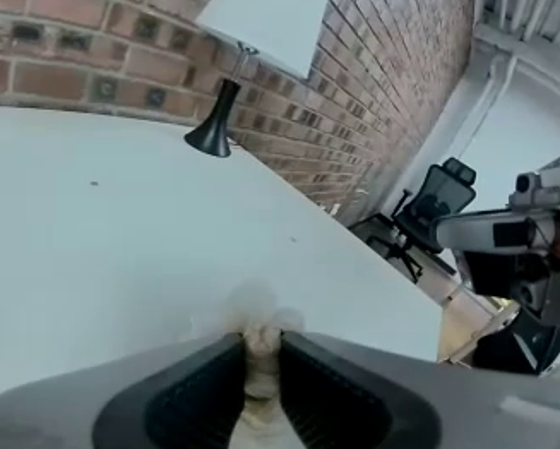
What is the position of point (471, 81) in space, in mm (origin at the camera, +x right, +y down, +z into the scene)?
(2244, -1587, 2393)

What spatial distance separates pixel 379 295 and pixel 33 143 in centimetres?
47.4

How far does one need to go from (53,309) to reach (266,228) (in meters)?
0.244

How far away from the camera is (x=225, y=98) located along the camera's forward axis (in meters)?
0.430

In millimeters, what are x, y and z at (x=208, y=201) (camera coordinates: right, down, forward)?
(-90, -29, 316)

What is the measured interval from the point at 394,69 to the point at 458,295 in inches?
111.09

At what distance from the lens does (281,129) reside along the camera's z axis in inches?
31.03

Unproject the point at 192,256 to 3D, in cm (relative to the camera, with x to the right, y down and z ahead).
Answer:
(-7.9, 3.0, 22.7)

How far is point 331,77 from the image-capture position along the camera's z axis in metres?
0.797

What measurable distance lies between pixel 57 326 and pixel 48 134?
0.912ft

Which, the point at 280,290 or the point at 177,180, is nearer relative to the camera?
the point at 280,290

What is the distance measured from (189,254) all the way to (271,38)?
12.40 inches

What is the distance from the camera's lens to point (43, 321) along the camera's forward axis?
11.5cm

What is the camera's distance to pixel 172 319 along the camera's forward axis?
0.168 meters

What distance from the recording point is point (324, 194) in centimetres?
143.4

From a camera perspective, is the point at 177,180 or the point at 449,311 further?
the point at 449,311

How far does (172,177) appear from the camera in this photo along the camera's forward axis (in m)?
0.320

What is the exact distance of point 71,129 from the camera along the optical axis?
0.939ft

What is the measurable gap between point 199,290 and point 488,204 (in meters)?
3.400

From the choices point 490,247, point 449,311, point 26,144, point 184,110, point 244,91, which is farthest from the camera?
point 449,311

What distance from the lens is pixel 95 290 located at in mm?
150

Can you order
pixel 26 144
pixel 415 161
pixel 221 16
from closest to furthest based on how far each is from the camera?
1. pixel 26 144
2. pixel 221 16
3. pixel 415 161

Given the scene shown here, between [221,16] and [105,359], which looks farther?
[221,16]
